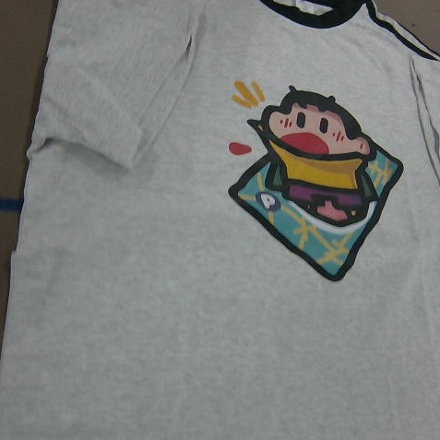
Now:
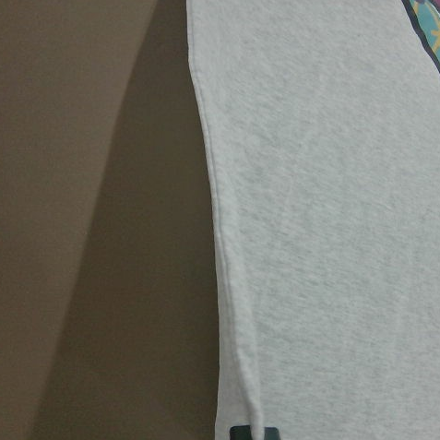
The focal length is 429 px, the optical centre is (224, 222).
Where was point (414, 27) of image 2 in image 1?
[275, 236]
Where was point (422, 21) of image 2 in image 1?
[281, 227]
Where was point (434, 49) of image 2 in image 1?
[301, 246]
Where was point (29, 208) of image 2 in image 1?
out of view
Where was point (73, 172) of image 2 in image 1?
out of view
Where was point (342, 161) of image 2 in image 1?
[222, 416]
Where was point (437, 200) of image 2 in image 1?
[336, 403]
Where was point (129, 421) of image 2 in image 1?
out of view
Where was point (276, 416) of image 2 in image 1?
out of view
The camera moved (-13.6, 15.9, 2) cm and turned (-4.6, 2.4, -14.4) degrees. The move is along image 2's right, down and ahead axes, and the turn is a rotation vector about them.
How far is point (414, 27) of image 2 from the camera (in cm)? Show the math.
Same point in image 1: (275, 236)
Lens distortion: small
Corrected for the turn = (275, 236) rotated by (4.6, -2.4, 14.4) degrees = (256, 212)
Disparity in y = 212 - 27 = 185 px
Pixels from centre = 212 - 222 = -10 px
Depth = (focal length * move down - pixels from centre * move ahead) / disparity = (429 * 15.9 - (-10) * 2) / 185 = (6821.1 - (-20)) / 185 = 6841.1 / 185 = 37.0 cm
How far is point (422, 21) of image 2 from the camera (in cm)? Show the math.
Same point in image 1: (281, 227)
Lens distortion: small
Corrected for the turn = (281, 227) rotated by (4.6, -2.4, 14.4) degrees = (264, 205)
Disparity in y = 205 - 21 = 184 px
Pixels from centre = 205 - 222 = -17 px
Depth = (focal length * move down - pixels from centre * move ahead) / disparity = (429 * 15.9 - (-17) * 2) / 184 = (6821.1 - (-34)) / 184 = 6855.1 / 184 = 37.3 cm
